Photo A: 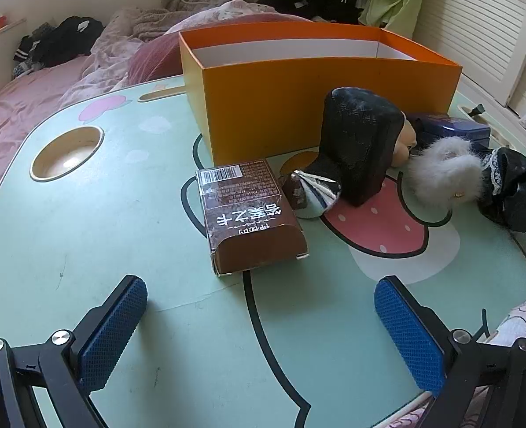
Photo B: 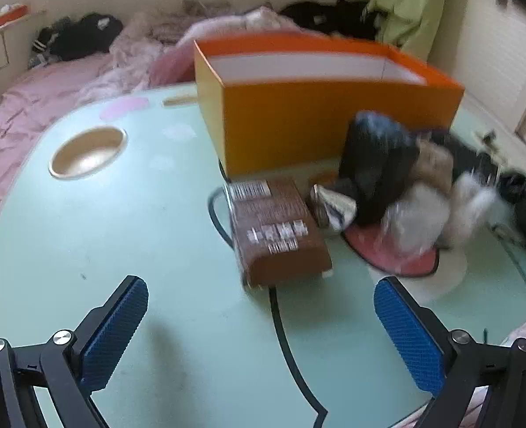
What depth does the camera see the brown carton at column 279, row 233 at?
roughly 5.0 inches
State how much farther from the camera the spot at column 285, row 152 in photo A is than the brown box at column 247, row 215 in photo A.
roughly 2.7 inches
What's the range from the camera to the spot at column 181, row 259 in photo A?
roughly 5.0 inches
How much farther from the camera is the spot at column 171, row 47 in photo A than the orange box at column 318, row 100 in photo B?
5.6 inches
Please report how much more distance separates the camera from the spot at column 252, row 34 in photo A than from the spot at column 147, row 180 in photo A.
roughly 2.2 inches
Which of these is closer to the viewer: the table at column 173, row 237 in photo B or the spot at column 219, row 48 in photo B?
the table at column 173, row 237 in photo B
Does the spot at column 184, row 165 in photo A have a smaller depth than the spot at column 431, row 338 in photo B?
nope
